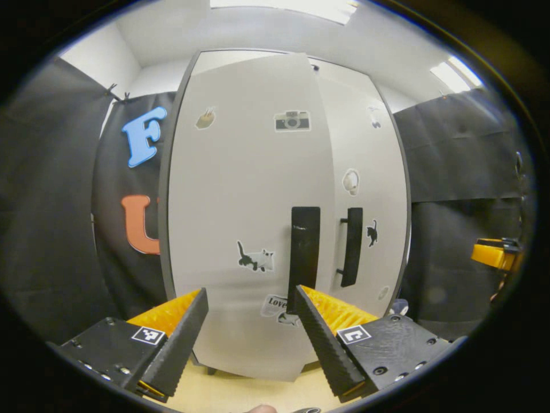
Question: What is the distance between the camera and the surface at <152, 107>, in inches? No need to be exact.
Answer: ~27in

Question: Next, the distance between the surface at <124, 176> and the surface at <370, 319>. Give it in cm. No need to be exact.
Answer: ~99cm

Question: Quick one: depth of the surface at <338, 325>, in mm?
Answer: ~74mm

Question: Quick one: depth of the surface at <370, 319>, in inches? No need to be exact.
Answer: ~3in

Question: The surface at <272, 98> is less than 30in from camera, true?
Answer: yes

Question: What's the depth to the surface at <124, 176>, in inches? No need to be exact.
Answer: ~25in

